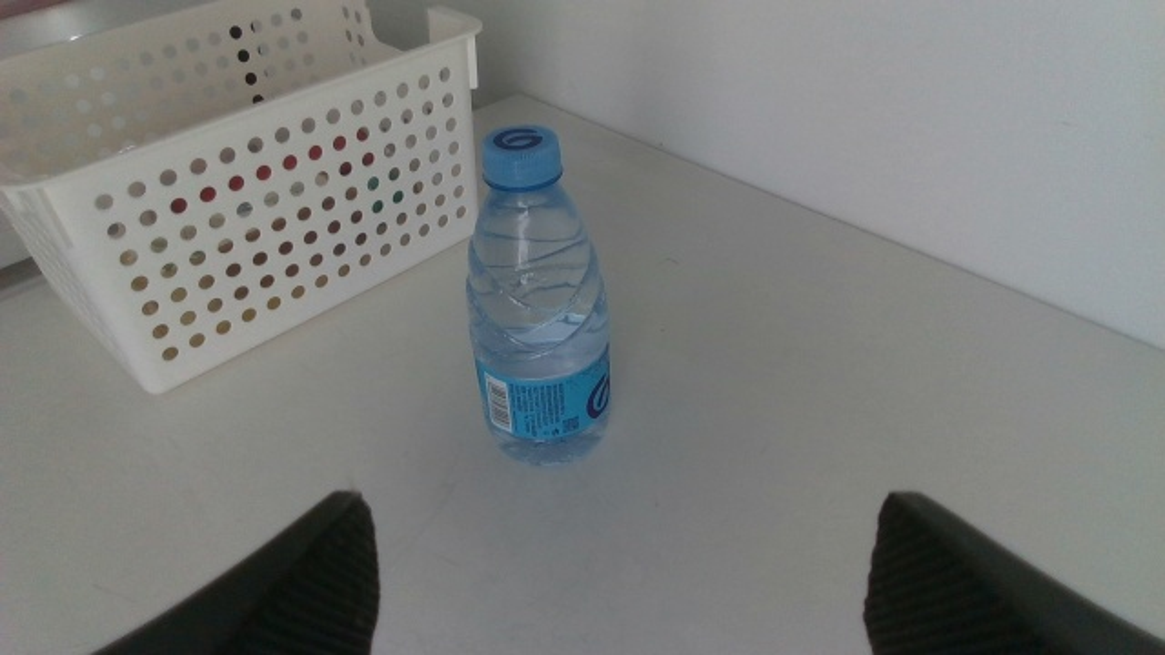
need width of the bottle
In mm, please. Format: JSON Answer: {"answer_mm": 58}
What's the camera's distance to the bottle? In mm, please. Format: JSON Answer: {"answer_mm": 335}
